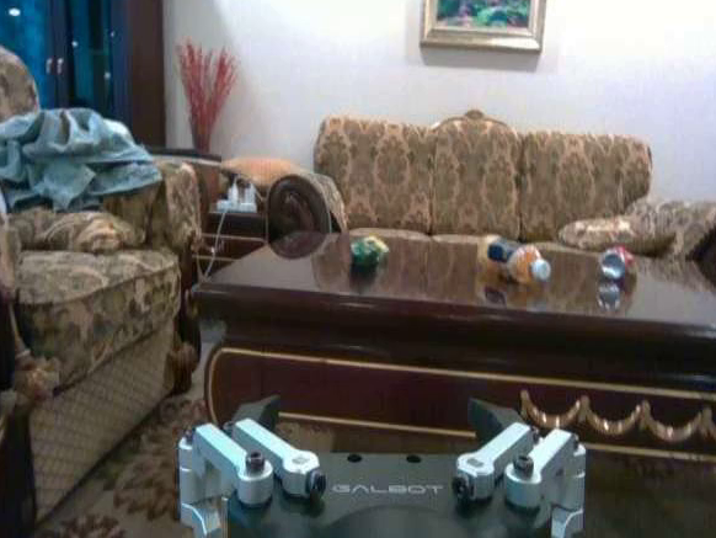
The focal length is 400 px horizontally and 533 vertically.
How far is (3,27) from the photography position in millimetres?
2454

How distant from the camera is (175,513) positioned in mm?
1019

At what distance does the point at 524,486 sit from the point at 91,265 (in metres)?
1.22

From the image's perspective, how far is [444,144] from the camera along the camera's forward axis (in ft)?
8.19

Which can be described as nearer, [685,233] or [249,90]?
[685,233]

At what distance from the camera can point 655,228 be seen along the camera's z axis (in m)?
1.99

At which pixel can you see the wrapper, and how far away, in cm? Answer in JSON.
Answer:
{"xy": [367, 252], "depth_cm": 90.8}

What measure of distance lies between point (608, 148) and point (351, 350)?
2.33 metres

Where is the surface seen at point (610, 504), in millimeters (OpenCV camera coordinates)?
(748, 523, 1171)

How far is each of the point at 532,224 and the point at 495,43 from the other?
3.132ft

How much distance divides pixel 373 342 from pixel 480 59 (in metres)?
2.38

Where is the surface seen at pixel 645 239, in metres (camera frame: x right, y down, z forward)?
(1.406, -0.108, 1.951)

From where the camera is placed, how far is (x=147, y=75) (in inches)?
102.79

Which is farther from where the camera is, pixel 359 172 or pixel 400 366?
pixel 359 172

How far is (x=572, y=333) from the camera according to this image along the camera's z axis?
70.4 centimetres

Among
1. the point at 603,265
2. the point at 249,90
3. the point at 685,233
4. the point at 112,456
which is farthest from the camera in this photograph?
the point at 249,90

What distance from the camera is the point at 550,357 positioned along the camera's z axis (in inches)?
28.79

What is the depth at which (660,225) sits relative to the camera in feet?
6.55
